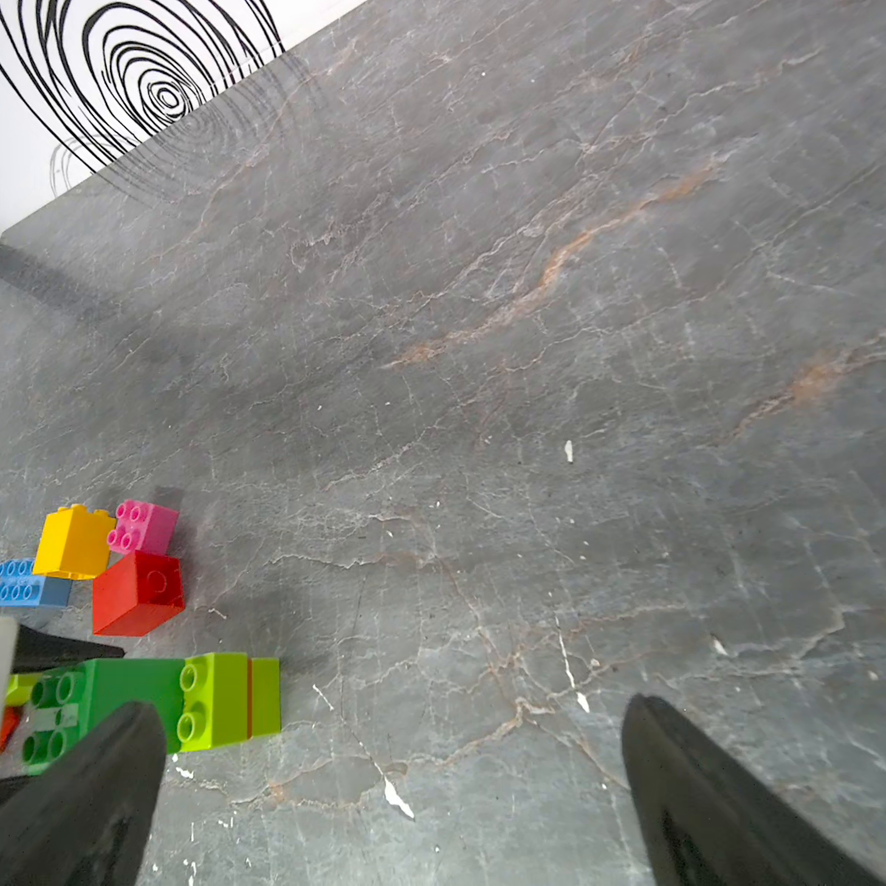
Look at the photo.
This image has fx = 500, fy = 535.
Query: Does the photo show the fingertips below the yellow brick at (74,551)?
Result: yes
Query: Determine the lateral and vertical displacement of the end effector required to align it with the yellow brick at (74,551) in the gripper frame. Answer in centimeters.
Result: 21.2 centimeters to the left, 12.0 centimeters down
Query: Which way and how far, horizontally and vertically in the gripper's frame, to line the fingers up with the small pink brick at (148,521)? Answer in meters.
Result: 0.153 meters to the left, 0.091 meters down
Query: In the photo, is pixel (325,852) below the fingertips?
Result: yes
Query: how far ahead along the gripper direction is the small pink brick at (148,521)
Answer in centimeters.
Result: roughly 19.1 centimeters
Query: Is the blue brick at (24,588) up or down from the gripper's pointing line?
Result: down
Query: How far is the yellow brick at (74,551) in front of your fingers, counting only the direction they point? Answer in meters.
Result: roughly 0.198 meters
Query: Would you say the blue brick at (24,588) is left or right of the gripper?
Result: left
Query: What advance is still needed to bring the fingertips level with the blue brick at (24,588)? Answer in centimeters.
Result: roughly 20.4 centimeters
